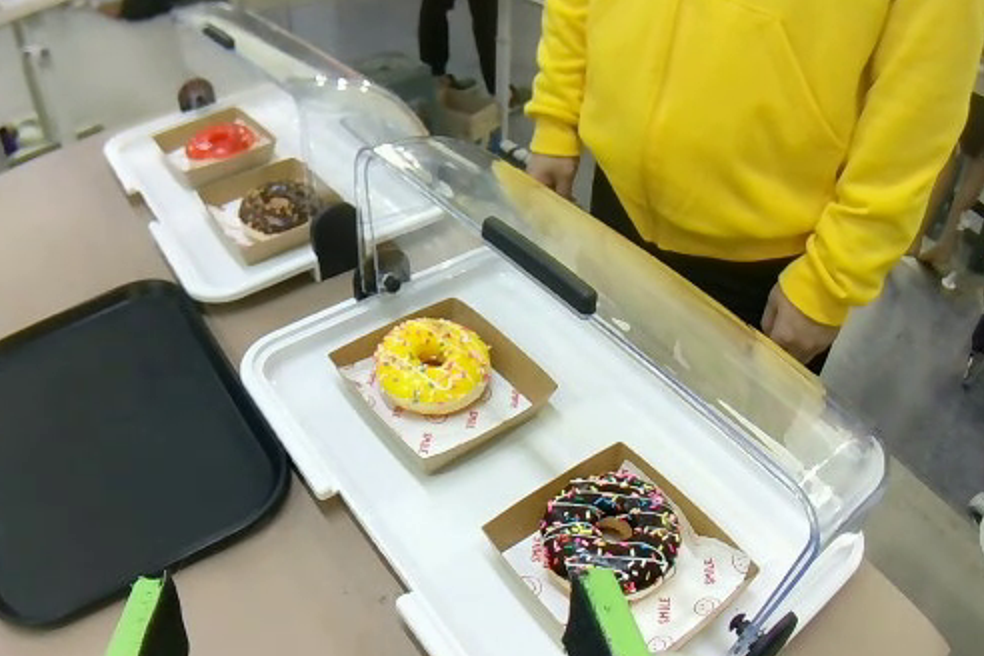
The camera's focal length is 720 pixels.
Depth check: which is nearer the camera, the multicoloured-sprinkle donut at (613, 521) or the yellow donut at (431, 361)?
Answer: The multicoloured-sprinkle donut
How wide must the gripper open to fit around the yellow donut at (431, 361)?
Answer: 90 millimeters
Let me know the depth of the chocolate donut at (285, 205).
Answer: 770 millimeters
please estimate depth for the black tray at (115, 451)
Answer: 565 millimeters
